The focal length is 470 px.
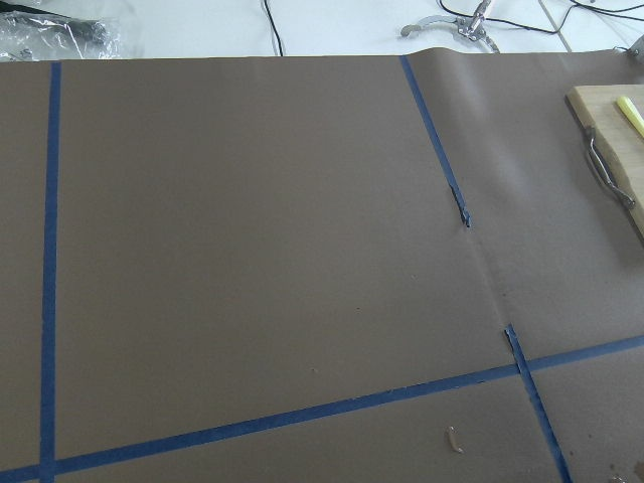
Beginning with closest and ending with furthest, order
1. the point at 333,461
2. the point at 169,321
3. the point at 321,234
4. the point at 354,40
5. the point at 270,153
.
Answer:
the point at 333,461, the point at 169,321, the point at 321,234, the point at 270,153, the point at 354,40

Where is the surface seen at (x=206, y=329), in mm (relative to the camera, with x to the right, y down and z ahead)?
(-99, 73, 401)

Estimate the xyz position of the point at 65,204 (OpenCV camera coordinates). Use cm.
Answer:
(-23.4, -3.6, 42.6)

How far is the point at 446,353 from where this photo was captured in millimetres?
430

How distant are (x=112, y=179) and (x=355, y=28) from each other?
494 millimetres

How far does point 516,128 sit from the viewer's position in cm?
57.5

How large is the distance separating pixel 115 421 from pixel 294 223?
228 millimetres

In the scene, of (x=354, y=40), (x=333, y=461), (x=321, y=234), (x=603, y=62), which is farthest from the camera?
(x=354, y=40)

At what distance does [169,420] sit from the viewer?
36.5cm

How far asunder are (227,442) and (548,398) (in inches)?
11.37

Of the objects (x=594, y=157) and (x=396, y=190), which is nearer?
(x=396, y=190)

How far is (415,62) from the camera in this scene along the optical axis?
591mm

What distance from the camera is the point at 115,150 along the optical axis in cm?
46.0

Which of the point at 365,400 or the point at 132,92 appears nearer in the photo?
the point at 365,400

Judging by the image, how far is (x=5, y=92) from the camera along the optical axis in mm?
466

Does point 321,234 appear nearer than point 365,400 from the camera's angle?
No

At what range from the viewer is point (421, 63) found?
1.941 feet

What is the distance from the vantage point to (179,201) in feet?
1.47

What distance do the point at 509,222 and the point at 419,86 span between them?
20.2 centimetres

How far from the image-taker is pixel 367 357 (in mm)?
415

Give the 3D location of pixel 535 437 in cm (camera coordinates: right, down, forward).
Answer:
(18.8, 17.0, 41.1)

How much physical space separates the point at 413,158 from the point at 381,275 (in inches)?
5.96

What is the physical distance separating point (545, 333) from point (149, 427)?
1.211 ft
